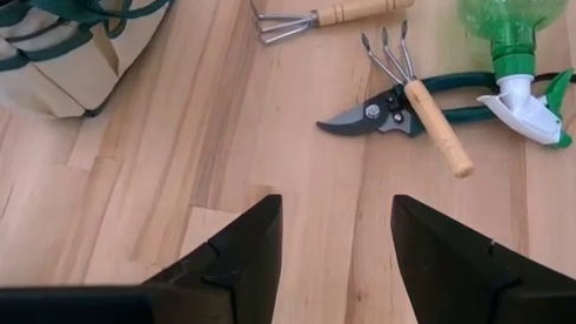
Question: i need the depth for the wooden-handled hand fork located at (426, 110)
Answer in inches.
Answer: 11.5

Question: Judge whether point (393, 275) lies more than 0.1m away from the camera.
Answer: yes

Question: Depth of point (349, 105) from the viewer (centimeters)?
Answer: 34.0

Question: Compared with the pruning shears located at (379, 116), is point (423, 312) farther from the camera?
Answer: no

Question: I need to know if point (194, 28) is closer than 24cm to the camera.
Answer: no

